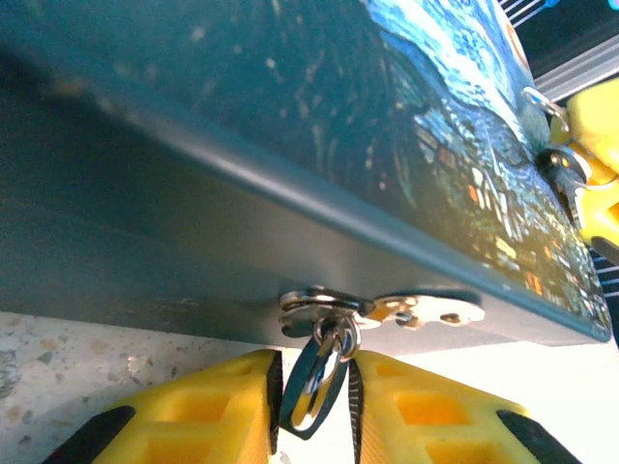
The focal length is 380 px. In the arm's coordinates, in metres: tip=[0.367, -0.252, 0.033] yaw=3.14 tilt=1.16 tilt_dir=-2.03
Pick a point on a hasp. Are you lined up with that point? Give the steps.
Hasp: pixel (387, 309)
Where the gripper would land, going straight down: (314, 369)
Offset right in the picture ≈ -0.018 m, after correcting for the viewing angle (in raw pixels, the point is right of the landing spot)
Offset up in the picture ≈ 0.004 m
Picture right, in the arm's axes = (cos(yaw), sin(yaw)) = (cos(3.14), sin(3.14)) = (-1.000, 0.002)
Picture up, in the arm's axes = (-sin(yaw), cos(yaw)) = (-0.002, -1.000)
Move = offset right × picture right + offset up × picture up = -0.018 × (-1.000, 0.002) + 0.004 × (-0.002, -1.000) = (0.018, -0.004) m
Target = tip + move = (0.367, -0.252) + (0.018, -0.004) = (0.385, -0.256) m
Distance to move = √(0.018² + (-0.004)²) = 0.018 m
Lined up (within 0.02 m)? 0.018 < 0.02, so yes
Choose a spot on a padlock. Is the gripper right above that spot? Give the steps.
Padlock: pixel (312, 387)
Where the gripper would land, going straight down: (314, 369)
Offset right in the picture ≈ -0.014 m
Offset up in the picture ≈ -0.006 m
Picture right, in the arm's axes = (cos(yaw), sin(yaw)) = (cos(3.14), sin(3.14)) = (-1.000, 0.002)
Picture up, in the arm's axes = (-sin(yaw), cos(yaw)) = (-0.002, -1.000)
Move = offset right × picture right + offset up × picture up = -0.014 × (-1.000, 0.002) + (-0.006) × (-0.002, -1.000) = (0.014, 0.006) m
Target = tip + move = (0.367, -0.252) + (0.014, 0.006) = (0.381, -0.246) m
Distance to move = √(0.014² + 0.006²) = 0.015 m
Lined up (within 0.02 m)? 0.015 < 0.02, so yes
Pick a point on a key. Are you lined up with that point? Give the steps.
Key: pixel (558, 165)
Where the gripper would land, going straight down: (314, 369)
Offset right in the picture ≈ 0.034 m
Offset up in the picture ≈ 0.049 m
Picture right, in the arm's axes = (cos(yaw), sin(yaw)) = (cos(3.14), sin(3.14)) = (-1.000, 0.002)
Picture up, in the arm's axes = (-sin(yaw), cos(yaw)) = (-0.002, -1.000)
Move = offset right × picture right + offset up × picture up = 0.034 × (-1.000, 0.002) + 0.049 × (-0.002, -1.000) = (-0.034, -0.049) m
Target = tip + move = (0.367, -0.252) + (-0.034, -0.049) = (0.333, -0.301) m
Distance to move = √((-0.034)² + (-0.049)²) = 0.060 m
Lined up (within 0.02 m)? 0.060 ≥ 0.02, so no
